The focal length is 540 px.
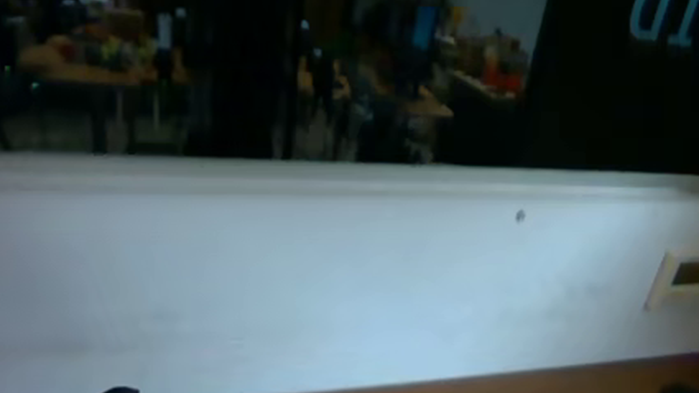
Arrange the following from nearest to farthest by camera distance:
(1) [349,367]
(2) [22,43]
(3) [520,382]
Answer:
(2) [22,43] < (1) [349,367] < (3) [520,382]

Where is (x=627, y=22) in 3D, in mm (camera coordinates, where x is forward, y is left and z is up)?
(784, -423, 266)

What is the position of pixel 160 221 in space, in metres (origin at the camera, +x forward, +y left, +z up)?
(0.702, 0.237, -0.032)

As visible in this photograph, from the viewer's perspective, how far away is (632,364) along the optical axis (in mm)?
1019

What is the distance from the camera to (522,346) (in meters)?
0.944

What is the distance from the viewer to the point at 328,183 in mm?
733

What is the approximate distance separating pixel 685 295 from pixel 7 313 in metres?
1.136

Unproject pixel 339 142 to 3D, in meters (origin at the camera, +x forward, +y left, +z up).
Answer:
(0.763, 0.012, 0.075)

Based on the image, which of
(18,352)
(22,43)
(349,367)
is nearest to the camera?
(22,43)

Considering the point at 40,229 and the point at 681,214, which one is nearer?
the point at 40,229

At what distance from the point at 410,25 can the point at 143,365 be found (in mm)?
604

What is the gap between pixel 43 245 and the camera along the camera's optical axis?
68.4 cm

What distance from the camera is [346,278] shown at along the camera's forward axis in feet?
2.619

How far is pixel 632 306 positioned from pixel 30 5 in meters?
1.043

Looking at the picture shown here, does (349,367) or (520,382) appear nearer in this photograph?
(349,367)

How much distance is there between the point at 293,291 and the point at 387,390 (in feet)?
0.867

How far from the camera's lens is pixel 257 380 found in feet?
2.746

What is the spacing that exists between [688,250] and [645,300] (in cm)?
12.2

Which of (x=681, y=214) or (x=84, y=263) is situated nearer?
(x=84, y=263)

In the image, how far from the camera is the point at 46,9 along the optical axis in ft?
2.064

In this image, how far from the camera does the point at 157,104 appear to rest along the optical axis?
69.3cm

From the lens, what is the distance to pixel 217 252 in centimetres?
73.6

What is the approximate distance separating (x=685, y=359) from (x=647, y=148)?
0.498m
